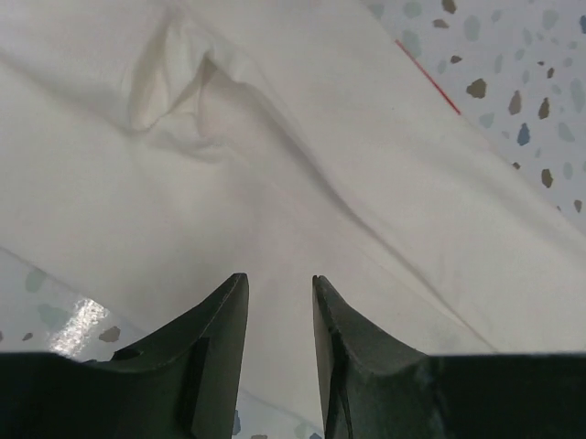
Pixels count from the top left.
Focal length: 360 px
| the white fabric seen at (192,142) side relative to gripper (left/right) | left |
